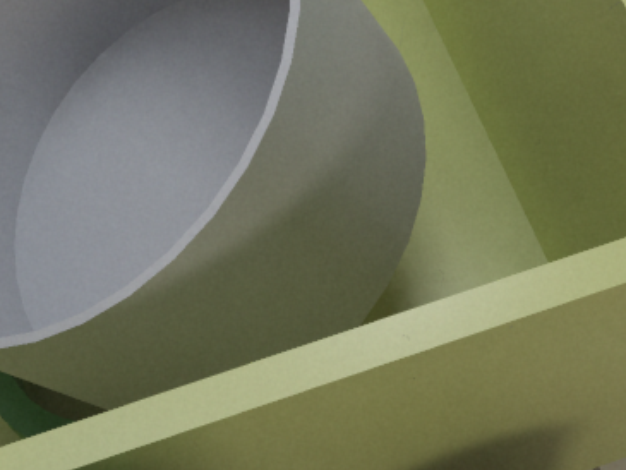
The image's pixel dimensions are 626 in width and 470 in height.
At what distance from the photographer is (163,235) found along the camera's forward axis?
0.434 meters

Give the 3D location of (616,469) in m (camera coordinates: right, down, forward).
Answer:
(0.106, 0.082, 0.445)

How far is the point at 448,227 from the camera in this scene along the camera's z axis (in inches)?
19.21

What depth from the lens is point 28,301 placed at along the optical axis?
0.451m

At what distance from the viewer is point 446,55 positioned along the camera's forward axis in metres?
0.523

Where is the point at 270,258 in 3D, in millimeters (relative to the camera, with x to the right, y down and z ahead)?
(-12, 6, 339)

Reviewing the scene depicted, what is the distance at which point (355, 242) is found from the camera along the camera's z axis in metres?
0.368

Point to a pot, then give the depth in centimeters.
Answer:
[117, 117], 46.3 centimeters

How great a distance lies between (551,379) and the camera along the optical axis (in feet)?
1.112

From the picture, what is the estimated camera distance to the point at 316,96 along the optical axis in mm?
332

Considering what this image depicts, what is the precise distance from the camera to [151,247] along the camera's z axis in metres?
0.434
